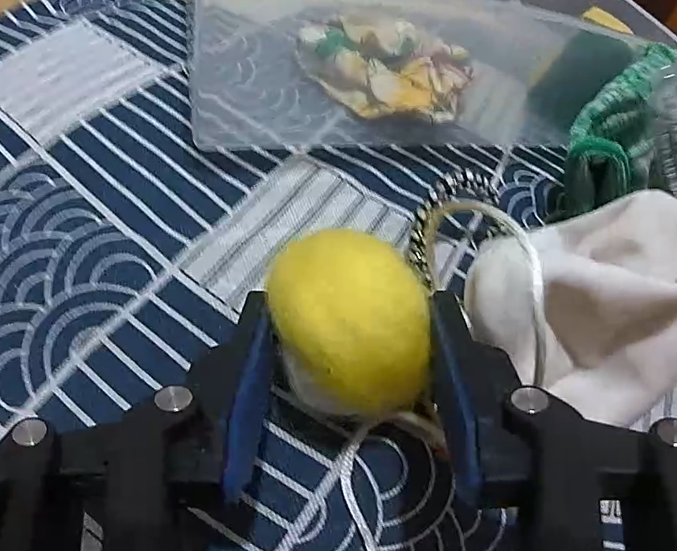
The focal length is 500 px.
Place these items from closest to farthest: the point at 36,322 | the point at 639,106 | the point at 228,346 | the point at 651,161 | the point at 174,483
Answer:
the point at 174,483, the point at 228,346, the point at 36,322, the point at 651,161, the point at 639,106

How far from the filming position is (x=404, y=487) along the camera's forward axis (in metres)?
0.125

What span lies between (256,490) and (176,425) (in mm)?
52

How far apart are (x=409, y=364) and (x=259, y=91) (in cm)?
10.8

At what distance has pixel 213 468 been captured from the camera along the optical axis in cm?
7.1

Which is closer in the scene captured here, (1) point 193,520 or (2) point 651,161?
(1) point 193,520

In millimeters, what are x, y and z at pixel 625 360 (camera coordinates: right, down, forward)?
(72, 25, 110)

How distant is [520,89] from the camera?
7.56 inches

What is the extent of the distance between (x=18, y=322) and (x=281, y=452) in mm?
83

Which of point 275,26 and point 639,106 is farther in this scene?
point 639,106

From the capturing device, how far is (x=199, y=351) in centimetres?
13.6

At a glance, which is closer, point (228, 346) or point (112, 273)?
point (228, 346)

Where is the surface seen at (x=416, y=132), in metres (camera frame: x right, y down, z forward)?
(0.033, -0.060, 0.200)

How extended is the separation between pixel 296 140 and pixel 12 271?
11.5 cm

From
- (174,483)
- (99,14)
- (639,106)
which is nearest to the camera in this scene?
(174,483)

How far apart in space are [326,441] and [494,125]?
15.6cm

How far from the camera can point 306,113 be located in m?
0.175

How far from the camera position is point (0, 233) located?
0.136 meters

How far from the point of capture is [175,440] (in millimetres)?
76

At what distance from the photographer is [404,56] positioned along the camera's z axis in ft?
0.533

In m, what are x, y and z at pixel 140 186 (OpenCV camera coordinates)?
(-0.070, -0.029, 0.162)

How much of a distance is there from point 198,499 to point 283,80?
5.34 inches

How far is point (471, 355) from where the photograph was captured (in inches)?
3.67
